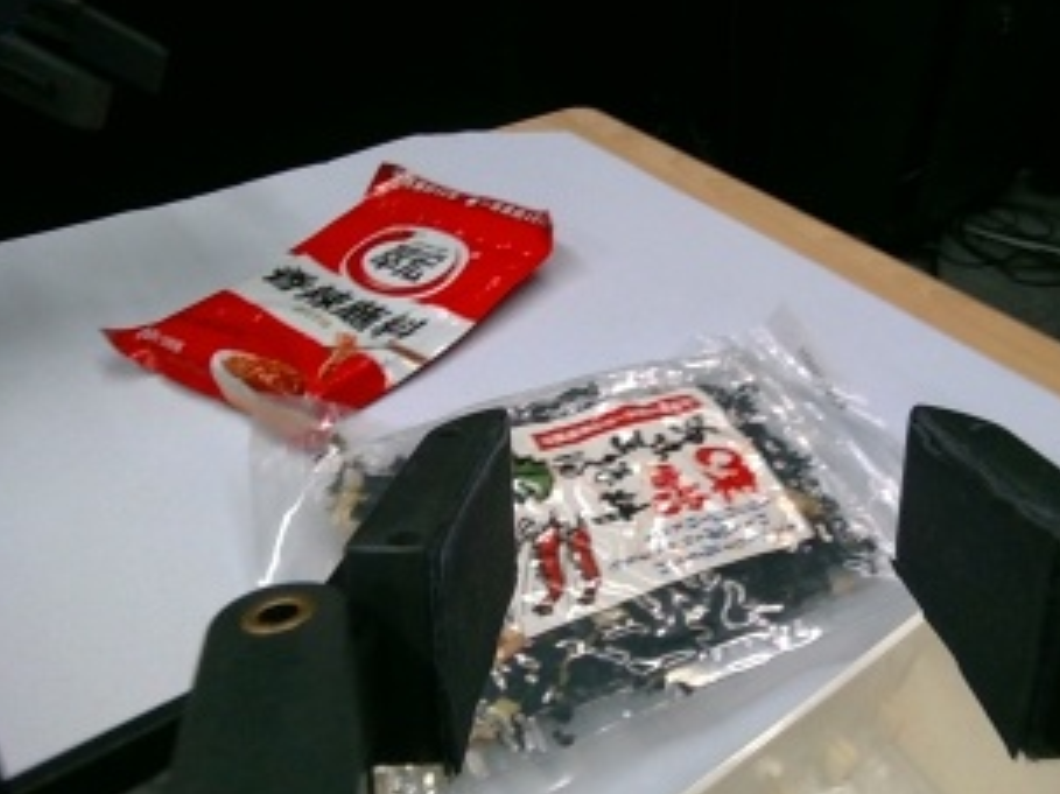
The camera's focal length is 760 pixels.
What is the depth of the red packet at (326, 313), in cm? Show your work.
Actual size ~ 21.5 cm
Edges: (197, 391), (512, 203)
Size in the image = sqrt((512 - 197)**2 + (391 - 203)**2) = 367 px
Distance = focal length * actual size / size in the image = 760 * 21.5 / 367 = 44.5 cm
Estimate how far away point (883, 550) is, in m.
0.30
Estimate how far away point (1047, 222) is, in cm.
194.1
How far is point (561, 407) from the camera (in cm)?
34.6
